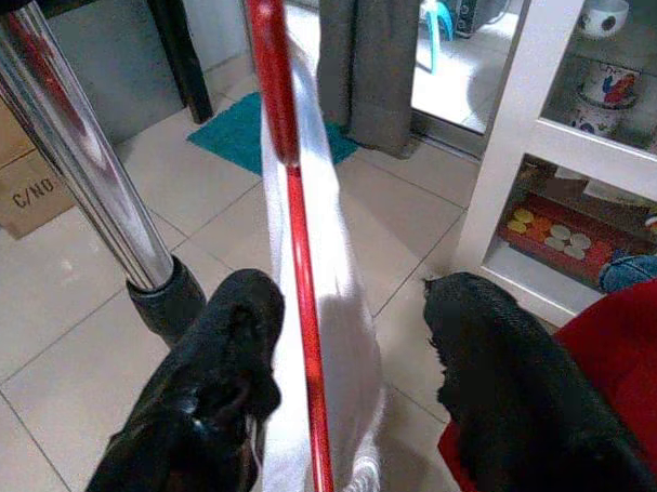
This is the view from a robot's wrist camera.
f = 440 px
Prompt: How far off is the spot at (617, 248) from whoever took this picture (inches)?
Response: 33.7 in

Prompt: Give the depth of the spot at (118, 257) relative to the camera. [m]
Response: 0.185 m

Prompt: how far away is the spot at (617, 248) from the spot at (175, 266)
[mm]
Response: 907 mm

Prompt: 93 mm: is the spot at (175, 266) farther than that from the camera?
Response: yep

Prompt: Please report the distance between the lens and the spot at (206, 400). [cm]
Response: 6.3 cm

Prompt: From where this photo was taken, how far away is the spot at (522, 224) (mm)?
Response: 966 mm

